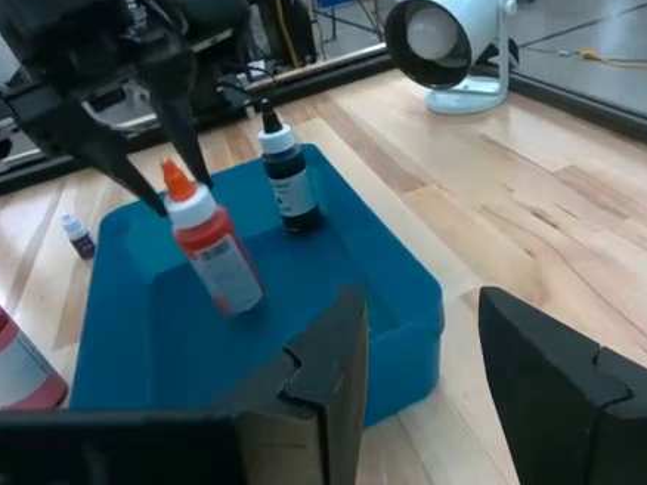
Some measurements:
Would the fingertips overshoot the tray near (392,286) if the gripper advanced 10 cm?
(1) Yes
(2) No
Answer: 2
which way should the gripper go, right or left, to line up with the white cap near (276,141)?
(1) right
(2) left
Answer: 2
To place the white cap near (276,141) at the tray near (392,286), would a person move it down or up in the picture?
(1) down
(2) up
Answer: 1
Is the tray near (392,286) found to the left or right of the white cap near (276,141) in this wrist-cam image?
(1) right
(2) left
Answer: 1
